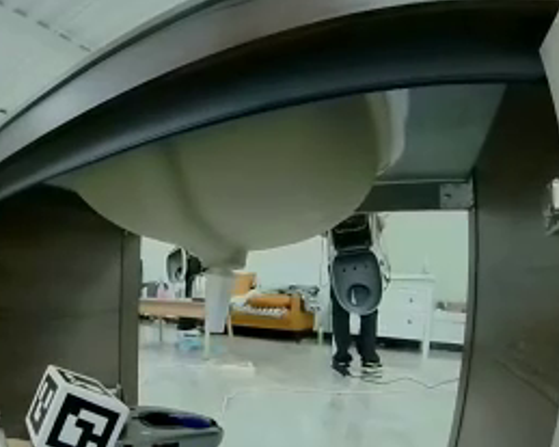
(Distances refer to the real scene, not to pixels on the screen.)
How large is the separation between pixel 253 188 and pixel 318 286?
3974mm

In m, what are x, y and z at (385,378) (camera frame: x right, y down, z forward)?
(0.781, 1.043, 2.109)

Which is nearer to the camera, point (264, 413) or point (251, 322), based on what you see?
point (264, 413)

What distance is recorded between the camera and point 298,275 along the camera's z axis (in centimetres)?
435.2

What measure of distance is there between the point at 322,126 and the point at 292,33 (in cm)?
13.7

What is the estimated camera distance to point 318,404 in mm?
1500

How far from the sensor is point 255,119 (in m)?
0.317

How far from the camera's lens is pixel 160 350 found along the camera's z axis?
256.1 centimetres

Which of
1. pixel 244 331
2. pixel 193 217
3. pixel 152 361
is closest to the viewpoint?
pixel 193 217

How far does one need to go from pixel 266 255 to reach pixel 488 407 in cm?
428.1

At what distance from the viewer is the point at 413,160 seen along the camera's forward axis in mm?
530

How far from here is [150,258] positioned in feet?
16.363

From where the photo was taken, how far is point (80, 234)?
648 mm

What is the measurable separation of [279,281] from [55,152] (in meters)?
4.212

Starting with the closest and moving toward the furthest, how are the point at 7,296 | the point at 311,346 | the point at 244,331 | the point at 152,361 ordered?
1. the point at 7,296
2. the point at 152,361
3. the point at 311,346
4. the point at 244,331

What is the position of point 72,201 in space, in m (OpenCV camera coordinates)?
(-0.445, -0.067, 0.634)

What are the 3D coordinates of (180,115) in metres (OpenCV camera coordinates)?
(-0.074, -0.086, 0.249)

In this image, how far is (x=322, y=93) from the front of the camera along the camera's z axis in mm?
214

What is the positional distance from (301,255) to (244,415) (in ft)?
10.474

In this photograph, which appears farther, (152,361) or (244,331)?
(244,331)

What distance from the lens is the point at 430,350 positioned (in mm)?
3447

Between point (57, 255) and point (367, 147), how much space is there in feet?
1.991

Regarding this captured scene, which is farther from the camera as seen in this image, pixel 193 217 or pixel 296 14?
pixel 193 217
